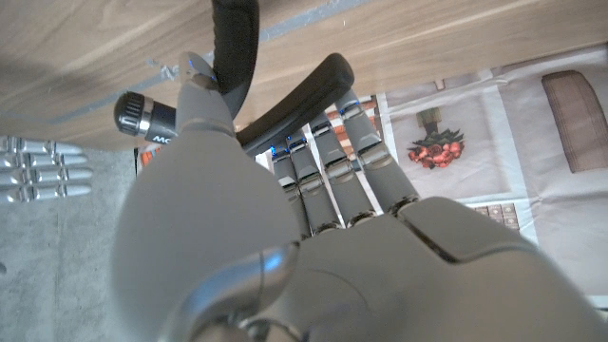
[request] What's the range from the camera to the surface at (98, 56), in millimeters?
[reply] 299 millimeters
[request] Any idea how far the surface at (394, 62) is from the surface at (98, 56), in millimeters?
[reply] 453 millimeters
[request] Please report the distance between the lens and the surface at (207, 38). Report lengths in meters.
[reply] 0.281 meters
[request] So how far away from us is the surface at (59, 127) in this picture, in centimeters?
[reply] 54.1 centimeters
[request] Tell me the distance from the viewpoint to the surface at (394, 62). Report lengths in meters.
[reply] 0.364 meters
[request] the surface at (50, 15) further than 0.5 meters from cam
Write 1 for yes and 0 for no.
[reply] 0
